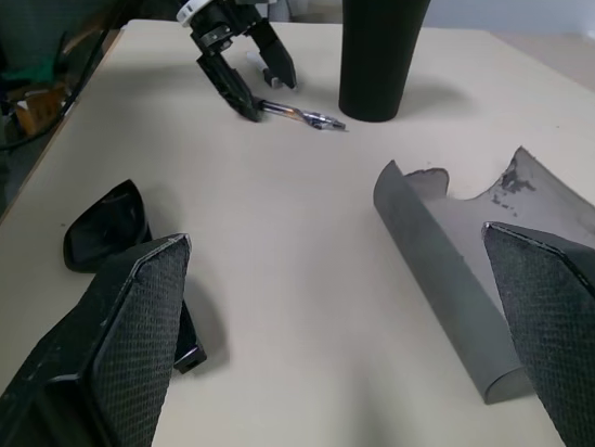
For this image, is the point at <219, 48> less than 700 mm away from the camera? Yes.
Now determine: the point at <464, 426> or the point at <144, 230>, which is farther from the camera? Tell me briefly. The more distant is the point at <144, 230>.
camera to the point at <363, 256> distance pls
Tell me briefly. About 262 mm.
What is the depth value of the point at <444, 383>? Tell me briefly. Somewhere near 197 mm.
Estimate how far from the lens the point at <356, 332> is. Tell me briefly. 217 mm or so.
Depth estimate for the point at <369, 107>, please. Tell me briefly. Around 398 mm.
